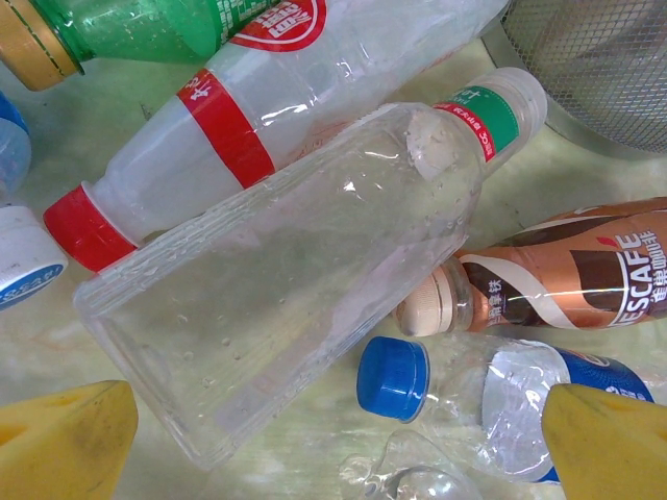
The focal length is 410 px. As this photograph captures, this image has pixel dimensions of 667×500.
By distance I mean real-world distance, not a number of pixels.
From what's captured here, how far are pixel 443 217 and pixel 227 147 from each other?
77 mm

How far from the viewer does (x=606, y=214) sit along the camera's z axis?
0.18 meters

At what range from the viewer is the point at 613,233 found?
0.566 feet

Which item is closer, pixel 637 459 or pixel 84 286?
pixel 637 459

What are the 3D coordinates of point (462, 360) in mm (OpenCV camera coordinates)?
(52, 45, 164)

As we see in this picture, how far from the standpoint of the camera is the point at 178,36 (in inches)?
5.74

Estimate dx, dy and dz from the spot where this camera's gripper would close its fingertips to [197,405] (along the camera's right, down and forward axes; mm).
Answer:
(-34, 8, 2)

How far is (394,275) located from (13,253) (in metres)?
0.11

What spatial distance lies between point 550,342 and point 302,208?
0.569ft

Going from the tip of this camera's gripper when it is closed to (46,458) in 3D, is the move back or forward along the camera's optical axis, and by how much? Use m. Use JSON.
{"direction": "back", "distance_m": 0.028}

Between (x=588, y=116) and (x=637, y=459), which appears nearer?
(x=637, y=459)

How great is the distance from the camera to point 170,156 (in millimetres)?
138

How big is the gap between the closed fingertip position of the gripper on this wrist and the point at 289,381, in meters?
0.02

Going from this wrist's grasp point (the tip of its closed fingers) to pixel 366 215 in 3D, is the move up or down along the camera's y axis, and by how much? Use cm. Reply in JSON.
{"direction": "up", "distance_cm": 4.0}

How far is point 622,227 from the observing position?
174 mm

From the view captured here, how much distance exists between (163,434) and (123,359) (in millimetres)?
85

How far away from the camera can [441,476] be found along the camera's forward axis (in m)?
0.14

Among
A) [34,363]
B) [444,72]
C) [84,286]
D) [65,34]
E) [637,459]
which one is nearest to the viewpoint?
[637,459]

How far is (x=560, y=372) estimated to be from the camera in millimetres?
156

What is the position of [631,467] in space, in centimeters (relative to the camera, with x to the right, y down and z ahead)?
(4.9, 3.6, 6.7)

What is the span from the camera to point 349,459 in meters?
0.18

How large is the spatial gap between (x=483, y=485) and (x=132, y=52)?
0.786 ft

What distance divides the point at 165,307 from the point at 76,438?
31mm

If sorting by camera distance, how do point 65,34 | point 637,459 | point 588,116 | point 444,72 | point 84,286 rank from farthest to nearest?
point 444,72
point 588,116
point 65,34
point 84,286
point 637,459

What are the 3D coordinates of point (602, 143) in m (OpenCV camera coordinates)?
(0.138, -0.054, 0.207)

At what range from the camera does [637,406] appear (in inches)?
3.00
